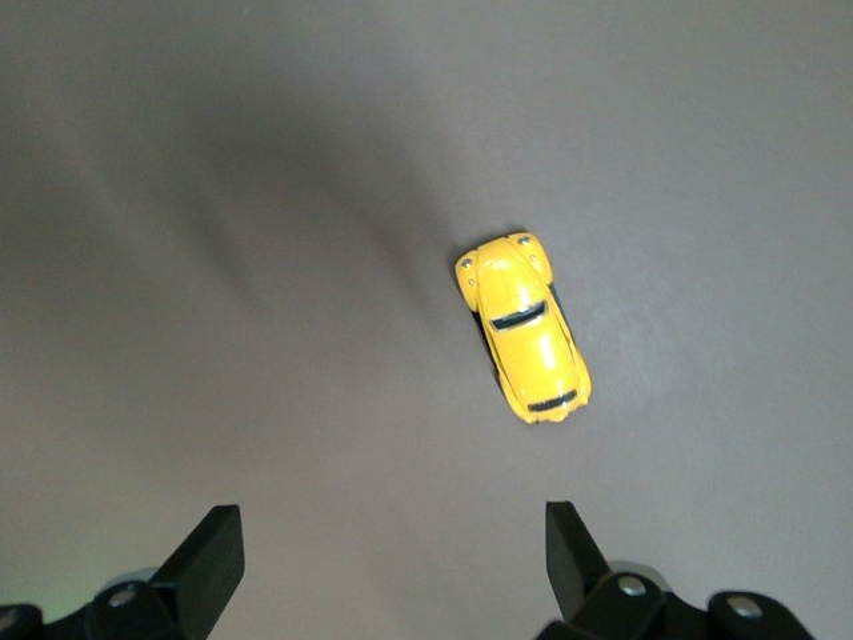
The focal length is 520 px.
To line the tool tip up with the yellow beetle car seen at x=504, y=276, do you move up or down in the image?
[A] down [B] up
Answer: [B]
Which side of the fingers is the yellow beetle car on, and how far over?
[A] 0.046 meters to the left [B] 0.046 meters to the right
Answer: [B]
Give me the depth of the yellow beetle car.
[A] 0.241 meters [B] 0.370 meters
Answer: [A]
